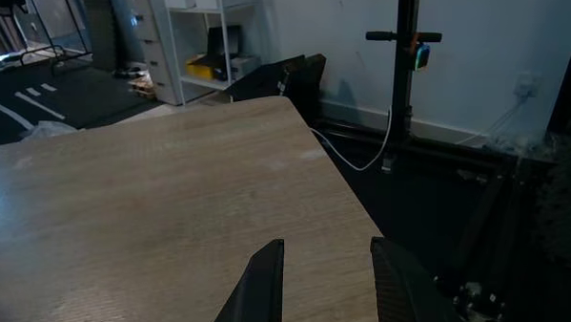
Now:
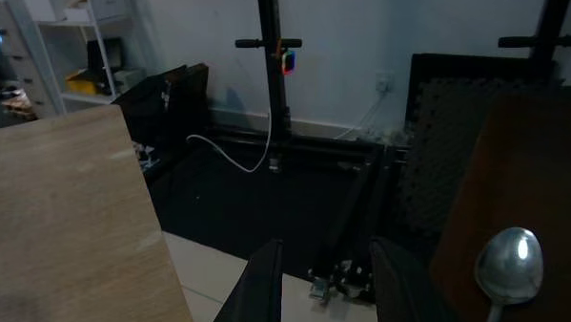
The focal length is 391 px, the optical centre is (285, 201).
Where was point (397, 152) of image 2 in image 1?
[534, 166]
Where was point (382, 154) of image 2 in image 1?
[515, 167]
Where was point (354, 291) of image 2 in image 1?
[479, 319]
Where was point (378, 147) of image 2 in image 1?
[510, 158]
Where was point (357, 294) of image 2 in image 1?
out of view
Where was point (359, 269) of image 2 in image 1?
[493, 297]
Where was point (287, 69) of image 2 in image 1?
[420, 65]
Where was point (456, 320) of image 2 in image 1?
on the gripper
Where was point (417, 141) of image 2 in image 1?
[569, 157]
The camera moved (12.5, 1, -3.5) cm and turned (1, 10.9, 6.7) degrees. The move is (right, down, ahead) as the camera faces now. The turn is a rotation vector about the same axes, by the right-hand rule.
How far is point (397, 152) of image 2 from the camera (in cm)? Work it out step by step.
Match in image 1: (534, 166)
Lens distortion: small
Without the rotation = (534, 166) rotated by (-1, -10.9, -6.7) degrees = (435, 154)
Parallax in x = 435 − 397 = 38 px
Pixels from centre = 435 − 285 = 150 px
Depth = (focal length × move right − pixels from centre × move ahead) / parallax = (391 × 12.5 − 150 × (-3.5)) / 38 = (4887.5 − (-525)) / 38 = 5412.5 / 38 = 142.4 cm
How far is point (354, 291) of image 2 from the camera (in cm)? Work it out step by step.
Match in image 1: (479, 319)
Lens distortion: small
Without the rotation = (479, 319) rotated by (-1, -10.9, -6.7) degrees = (406, 300)
Parallax in x = 406 − 354 = 52 px
Pixels from centre = 406 − 285 = 121 px
Depth = (focal length × move right − pixels from centre × move ahead) / parallax = (391 × 12.5 − 121 × (-3.5)) / 52 = (4887.5 − (-423.5)) / 52 = 5311 / 52 = 102.1 cm
